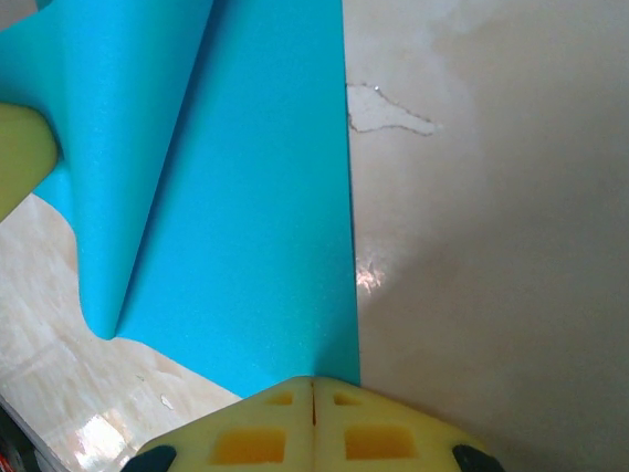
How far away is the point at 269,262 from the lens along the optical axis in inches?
3.50

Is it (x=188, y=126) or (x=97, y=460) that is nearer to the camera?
(x=188, y=126)

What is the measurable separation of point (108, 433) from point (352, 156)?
191mm

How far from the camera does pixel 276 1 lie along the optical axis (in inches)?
2.67

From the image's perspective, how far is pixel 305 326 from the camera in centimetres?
8.8

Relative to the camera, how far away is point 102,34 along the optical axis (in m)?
0.068

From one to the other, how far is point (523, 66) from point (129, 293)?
0.120m

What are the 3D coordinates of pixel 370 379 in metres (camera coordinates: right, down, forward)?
(0.011, 0.027, 0.083)

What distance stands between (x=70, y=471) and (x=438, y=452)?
297 mm

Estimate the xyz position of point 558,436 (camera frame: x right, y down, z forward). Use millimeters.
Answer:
(35, 29, 62)

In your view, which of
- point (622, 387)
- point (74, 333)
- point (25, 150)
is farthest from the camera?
point (74, 333)

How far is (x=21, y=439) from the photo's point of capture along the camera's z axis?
34.1 cm

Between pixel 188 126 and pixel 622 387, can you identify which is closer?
pixel 622 387

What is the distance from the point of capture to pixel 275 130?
0.252 feet

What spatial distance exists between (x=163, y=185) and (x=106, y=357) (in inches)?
3.98

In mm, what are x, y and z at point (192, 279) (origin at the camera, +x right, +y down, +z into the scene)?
(-30, 11, 108)

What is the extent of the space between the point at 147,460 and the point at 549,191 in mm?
64

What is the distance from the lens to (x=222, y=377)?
0.379ft

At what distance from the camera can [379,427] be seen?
71mm

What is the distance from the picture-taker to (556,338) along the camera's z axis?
0.192 ft

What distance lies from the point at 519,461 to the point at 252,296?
0.190 feet

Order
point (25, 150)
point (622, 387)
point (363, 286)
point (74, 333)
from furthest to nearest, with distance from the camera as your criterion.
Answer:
point (74, 333)
point (25, 150)
point (363, 286)
point (622, 387)

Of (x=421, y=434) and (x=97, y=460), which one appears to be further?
(x=97, y=460)
